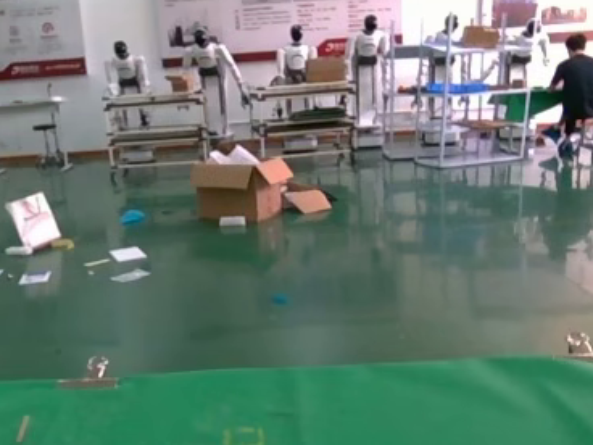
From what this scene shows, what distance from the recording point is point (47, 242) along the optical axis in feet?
13.107

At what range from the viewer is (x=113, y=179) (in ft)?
19.810

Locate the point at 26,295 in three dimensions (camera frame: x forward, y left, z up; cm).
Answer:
(331.3, 147.1, -39.8)

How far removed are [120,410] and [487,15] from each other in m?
6.710

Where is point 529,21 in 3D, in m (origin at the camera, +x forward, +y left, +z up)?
(6.623, -2.306, 1.992)

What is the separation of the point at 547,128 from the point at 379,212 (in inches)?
105.01

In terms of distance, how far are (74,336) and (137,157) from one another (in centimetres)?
396.3

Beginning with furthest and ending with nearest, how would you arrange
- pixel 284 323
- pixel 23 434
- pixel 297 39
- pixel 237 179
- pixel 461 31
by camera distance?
pixel 297 39 > pixel 461 31 > pixel 237 179 > pixel 284 323 > pixel 23 434

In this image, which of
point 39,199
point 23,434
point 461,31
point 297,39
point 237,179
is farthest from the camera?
point 297,39

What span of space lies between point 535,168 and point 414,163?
3.619 ft

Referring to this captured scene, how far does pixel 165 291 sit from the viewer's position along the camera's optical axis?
3385 millimetres

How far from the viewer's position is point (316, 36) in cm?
679.7

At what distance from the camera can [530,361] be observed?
75.7 cm

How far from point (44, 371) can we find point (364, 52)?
5040mm

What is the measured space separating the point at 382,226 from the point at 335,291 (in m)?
1.234

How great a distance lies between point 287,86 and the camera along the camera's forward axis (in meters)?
6.550

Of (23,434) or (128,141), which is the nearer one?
(23,434)

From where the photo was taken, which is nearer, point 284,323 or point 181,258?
point 284,323

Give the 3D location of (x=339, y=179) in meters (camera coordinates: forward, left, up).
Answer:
(5.854, -0.376, 0.381)

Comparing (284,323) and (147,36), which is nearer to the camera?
(284,323)

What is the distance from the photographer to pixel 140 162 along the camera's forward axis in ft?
21.557

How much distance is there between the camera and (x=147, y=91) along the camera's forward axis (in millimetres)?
6632

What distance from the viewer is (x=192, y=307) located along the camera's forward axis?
3154mm
